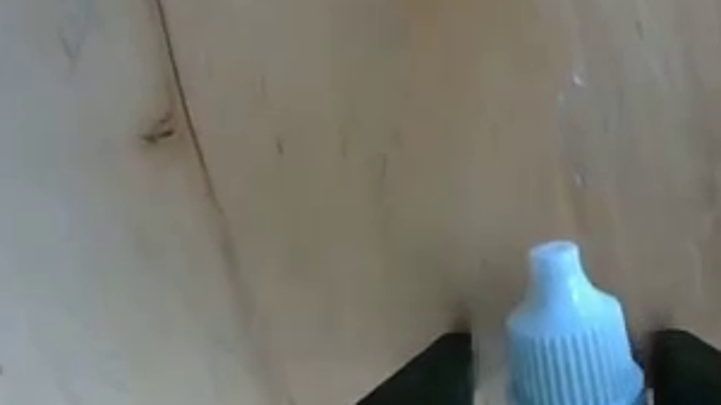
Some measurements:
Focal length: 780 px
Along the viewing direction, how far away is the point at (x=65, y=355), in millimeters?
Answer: 116
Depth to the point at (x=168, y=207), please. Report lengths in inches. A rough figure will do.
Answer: 4
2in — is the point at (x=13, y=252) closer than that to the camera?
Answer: No.
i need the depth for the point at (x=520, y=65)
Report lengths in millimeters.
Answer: 93
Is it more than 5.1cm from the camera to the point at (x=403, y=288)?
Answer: Yes.
